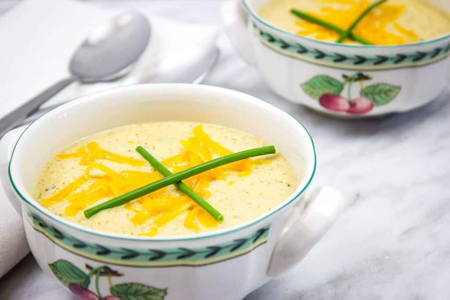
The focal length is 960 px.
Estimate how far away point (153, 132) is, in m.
0.487
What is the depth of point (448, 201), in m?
0.515
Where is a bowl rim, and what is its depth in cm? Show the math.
Position in the image: (163, 238)
Edges: (10, 175), (313, 171)
Apparent size = sqrt((313 - 10)^2 + (175 - 171)^2) = 303 px
Physical size ≈ 12.0 cm
Distance from the camera = focal length * physical size / apparent size = 960 * 12.0 / 303 = 38.0 cm
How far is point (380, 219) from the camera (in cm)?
50.1
